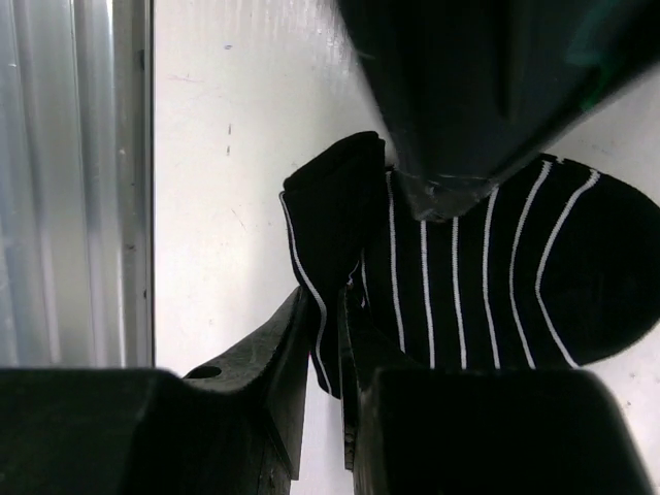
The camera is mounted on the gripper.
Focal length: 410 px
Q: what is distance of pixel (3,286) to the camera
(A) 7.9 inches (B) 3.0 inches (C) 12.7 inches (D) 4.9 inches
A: A
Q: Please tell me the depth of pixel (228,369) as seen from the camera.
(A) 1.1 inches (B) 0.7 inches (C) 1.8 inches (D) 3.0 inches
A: D
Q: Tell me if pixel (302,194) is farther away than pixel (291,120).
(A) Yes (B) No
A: B
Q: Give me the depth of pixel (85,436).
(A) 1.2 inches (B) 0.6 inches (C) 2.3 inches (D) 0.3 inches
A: A
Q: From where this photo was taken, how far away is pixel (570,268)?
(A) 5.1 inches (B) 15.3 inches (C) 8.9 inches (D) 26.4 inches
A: A
